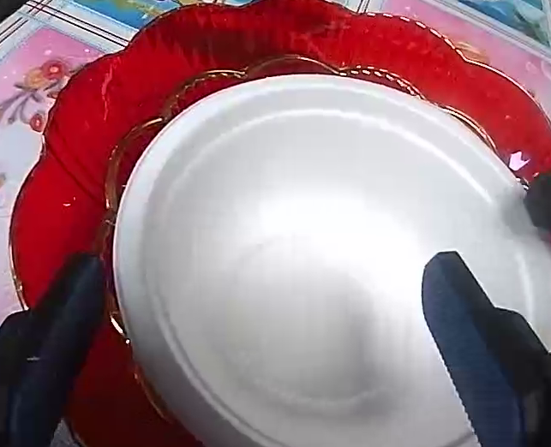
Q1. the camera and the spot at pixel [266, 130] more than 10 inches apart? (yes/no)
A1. no

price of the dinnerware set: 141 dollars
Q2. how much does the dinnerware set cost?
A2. 141 dollars

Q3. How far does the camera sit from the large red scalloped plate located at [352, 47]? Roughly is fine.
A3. 8 inches

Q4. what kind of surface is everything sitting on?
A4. it's all on a colorful patterned surface, with pink areas and some floral designs.

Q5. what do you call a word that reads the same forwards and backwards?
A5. a palindrome

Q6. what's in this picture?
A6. a round white dish sits on a red scalloped plate with gold trim, with dark gripper fingers reaching in from the edges.

